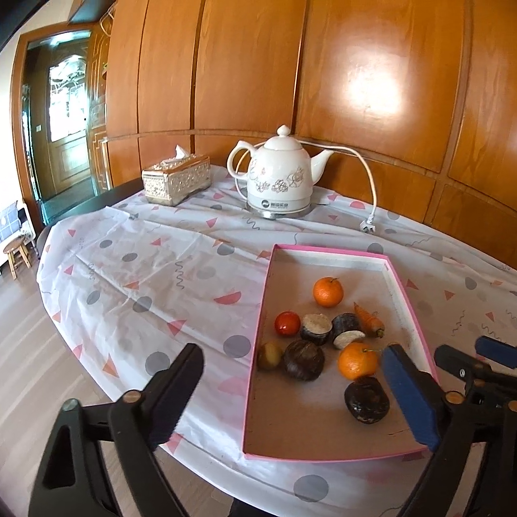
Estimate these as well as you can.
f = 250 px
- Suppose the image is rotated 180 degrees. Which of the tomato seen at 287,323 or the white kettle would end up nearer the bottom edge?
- the white kettle
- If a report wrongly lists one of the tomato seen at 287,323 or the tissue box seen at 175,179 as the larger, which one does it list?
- the tomato
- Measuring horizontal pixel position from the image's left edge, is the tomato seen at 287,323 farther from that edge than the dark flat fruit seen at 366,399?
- no
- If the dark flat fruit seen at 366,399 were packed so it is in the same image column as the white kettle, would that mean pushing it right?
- no
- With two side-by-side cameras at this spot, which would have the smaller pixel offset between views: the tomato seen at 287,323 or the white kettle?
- the white kettle
